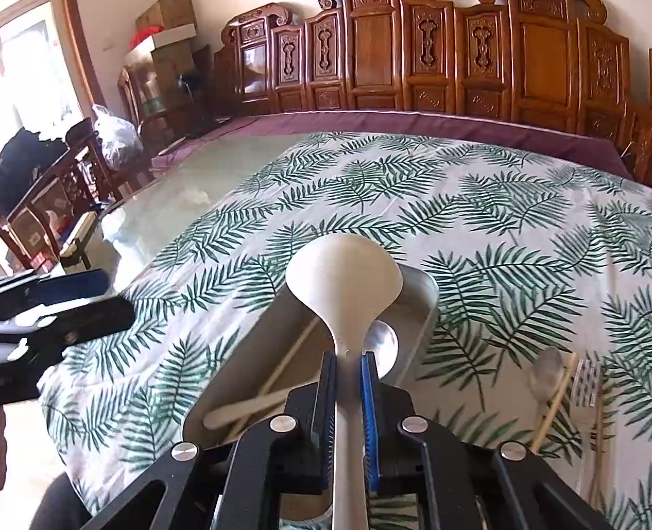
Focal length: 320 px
Looking through the camera, pixel [269, 51] is about 1371 millimetres away.
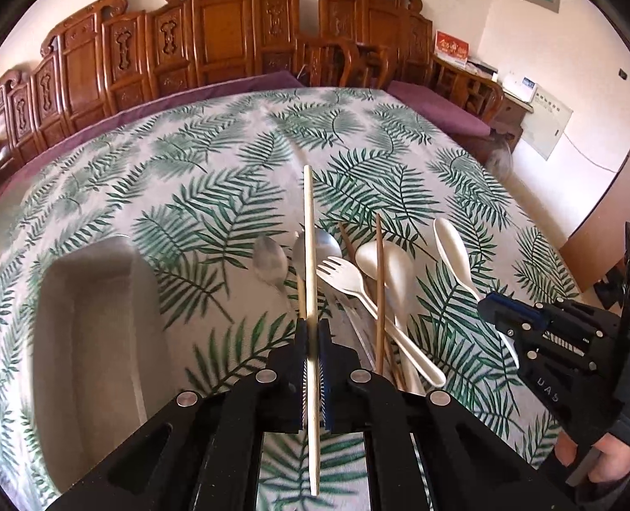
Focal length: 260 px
Looking through the camera, pixel [133, 256] is about 153 millimetres away.
